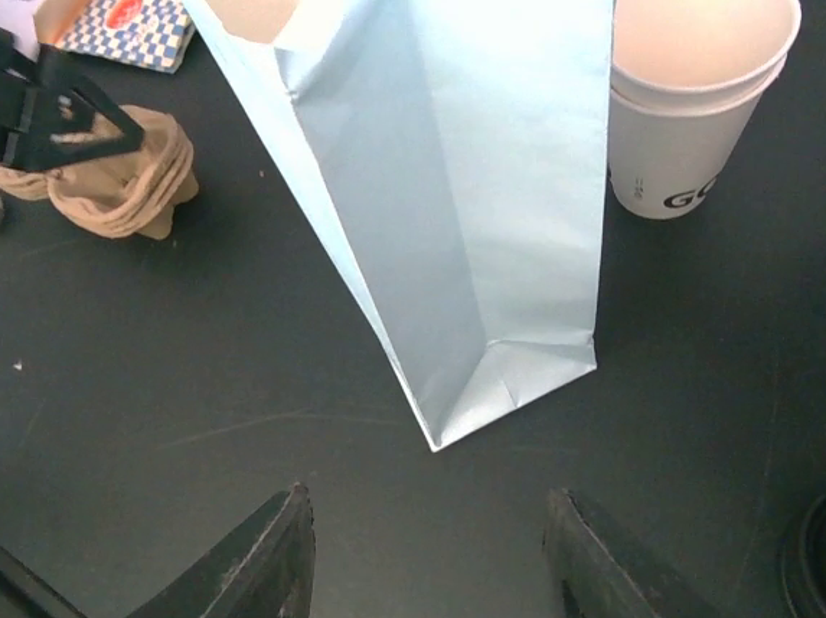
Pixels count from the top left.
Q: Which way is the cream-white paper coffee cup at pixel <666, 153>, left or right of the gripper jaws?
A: Right
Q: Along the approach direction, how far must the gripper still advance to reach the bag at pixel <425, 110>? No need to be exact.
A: Around 10 cm
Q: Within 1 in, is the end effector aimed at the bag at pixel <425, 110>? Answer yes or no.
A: No
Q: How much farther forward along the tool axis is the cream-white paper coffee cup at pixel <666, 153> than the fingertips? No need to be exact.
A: Around 24 cm
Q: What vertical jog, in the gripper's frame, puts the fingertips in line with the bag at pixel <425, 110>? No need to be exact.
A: 6 cm up
